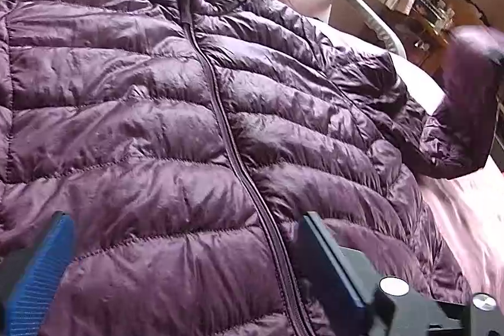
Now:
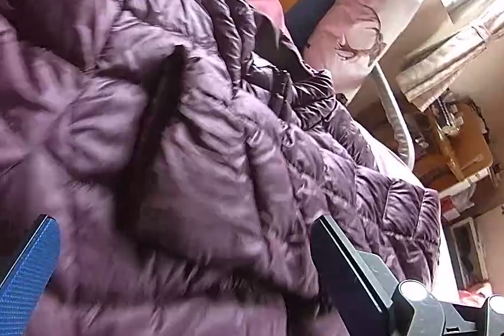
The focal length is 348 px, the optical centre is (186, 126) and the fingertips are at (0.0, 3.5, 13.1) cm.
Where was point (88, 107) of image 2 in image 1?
[17, 14]
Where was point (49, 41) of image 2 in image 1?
out of view
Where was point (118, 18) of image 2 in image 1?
out of view
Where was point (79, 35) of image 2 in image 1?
out of view
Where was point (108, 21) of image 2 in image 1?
out of view
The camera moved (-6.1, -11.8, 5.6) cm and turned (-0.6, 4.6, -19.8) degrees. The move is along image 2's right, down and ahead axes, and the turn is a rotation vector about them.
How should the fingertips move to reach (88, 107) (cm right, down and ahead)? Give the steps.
Same point in image 1: (17, 14)
Lens distortion: too large to triangulate
Estimated depth: about 16.2 cm
Right of the camera = (x - centre x) * depth / focal length = (88 - 186) * 16.2 / 348 = -4.6 cm
Down from the camera = (y - centre y) * depth / focal length = (107 - 126) * 16.2 / 348 = -0.9 cm
From the fingertips = (right, down, depth) - fingertips = (-4.6, -0.9, 16.2) - (0.0, 3.5, 13.1) = (-4.6, -4.4, 3.1) cm
Would the fingertips close on that exact spot? no
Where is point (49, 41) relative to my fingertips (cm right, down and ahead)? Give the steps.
Same point in image 1: out of view, so can't triangulate
Estimated depth: about 16.9 cm
Right of the camera: about -7.2 cm
Down from the camera: about -4.5 cm
From the fingertips = (right, down, depth) - fingertips = (-7.2, -4.5, 16.9) - (0.0, 3.5, 13.1) = (-7.2, -8.0, 3.8) cm
Would the fingertips close on that exact spot? no
